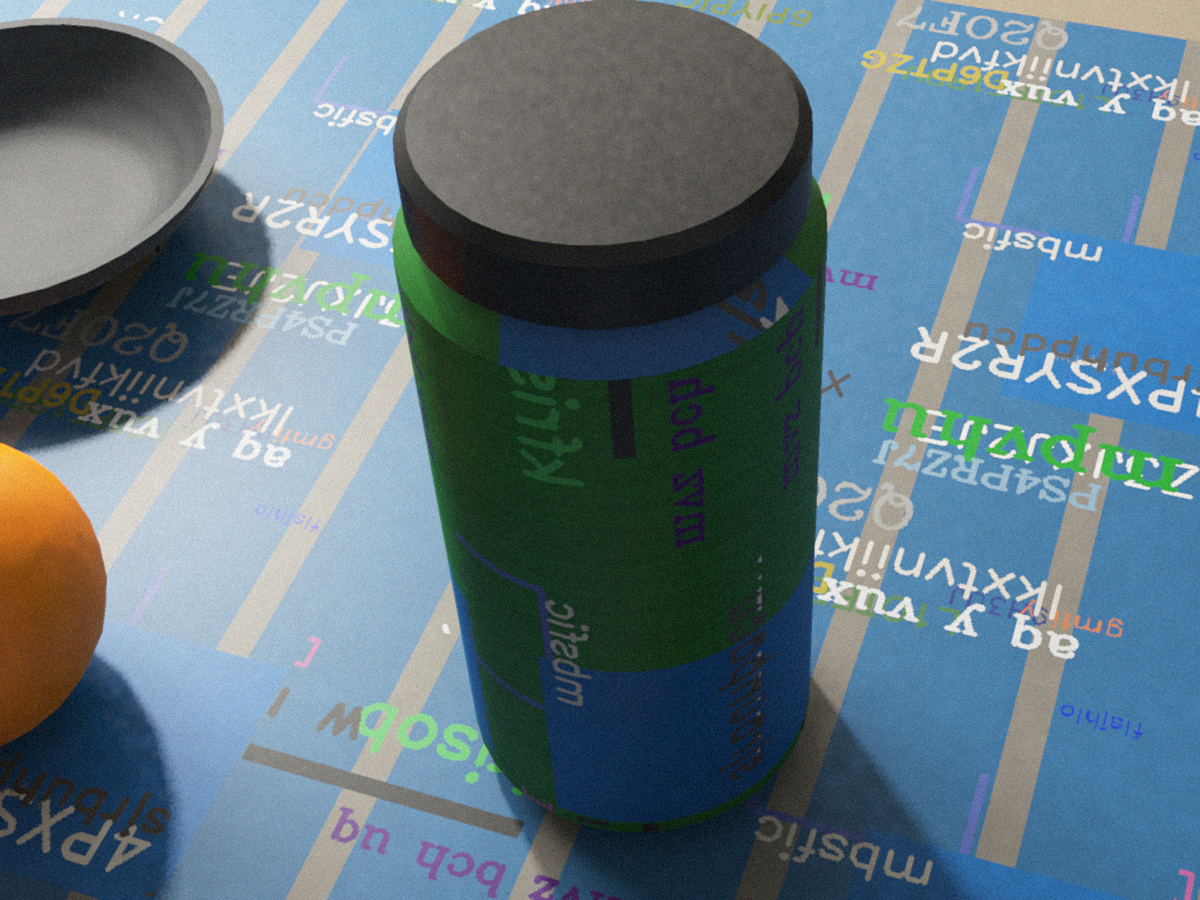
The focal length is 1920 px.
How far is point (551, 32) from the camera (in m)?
0.277
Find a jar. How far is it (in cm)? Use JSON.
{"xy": [621, 397], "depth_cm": 26.0}
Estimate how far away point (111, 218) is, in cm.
46.8
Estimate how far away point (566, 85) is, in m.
0.269
